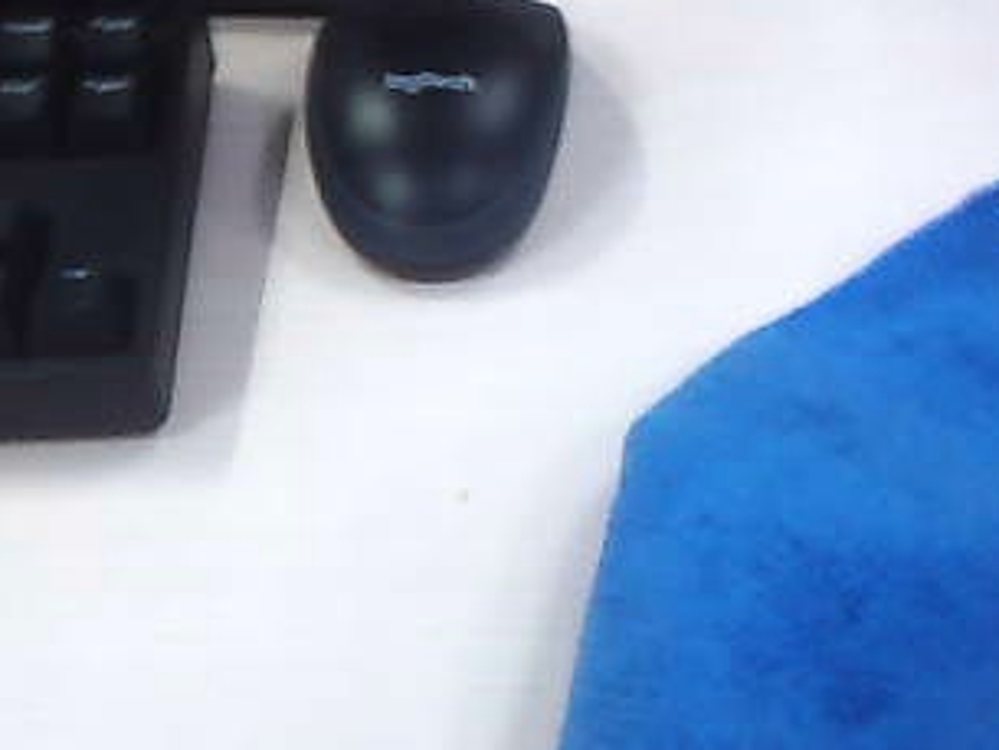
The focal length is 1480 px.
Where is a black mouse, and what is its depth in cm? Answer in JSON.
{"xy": [440, 83], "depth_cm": 32.6}
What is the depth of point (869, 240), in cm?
33.4
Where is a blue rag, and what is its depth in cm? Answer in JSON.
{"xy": [987, 748], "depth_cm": 16.4}
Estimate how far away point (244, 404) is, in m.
0.299
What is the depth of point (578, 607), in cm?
25.8
